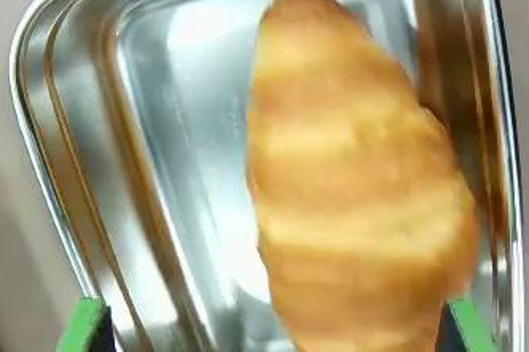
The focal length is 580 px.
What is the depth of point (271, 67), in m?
0.154
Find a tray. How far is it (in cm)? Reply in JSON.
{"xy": [133, 51], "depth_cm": 18.9}
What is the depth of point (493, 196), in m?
0.155
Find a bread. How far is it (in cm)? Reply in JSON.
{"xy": [362, 201], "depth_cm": 15.0}
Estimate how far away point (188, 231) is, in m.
0.213
